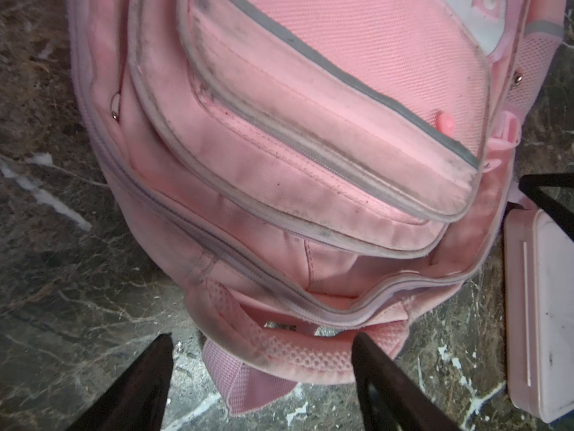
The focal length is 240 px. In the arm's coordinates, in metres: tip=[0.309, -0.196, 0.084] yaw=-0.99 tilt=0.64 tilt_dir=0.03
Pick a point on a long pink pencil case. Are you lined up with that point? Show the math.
Long pink pencil case: pixel (543, 310)
Spot straight below the gripper: (245, 332)
Gap right in the picture ≈ 0.325 m
Gap up in the picture ≈ -0.036 m, after correcting for the viewing angle (in raw pixels, the point is above the landing spot)
Picture right, in the arm's axes = (cos(yaw), sin(yaw)) = (cos(-0.99), sin(-0.99)) = (0.549, -0.836)
Picture up, in the arm's axes = (-sin(yaw), cos(yaw)) = (0.836, 0.549)
Move = gap right × picture right + gap up × picture up = 0.325 × (0.549, -0.836) + (-0.036) × (0.836, 0.549) = (0.148, -0.291) m
New position = tip + move = (0.309, -0.196) + (0.148, -0.291) = (0.457, -0.487) m
Length of the move = √(0.148² + (-0.291)²) = 0.326 m
Lined up (within 0.02 m)? 0.326 ≥ 0.02, so no
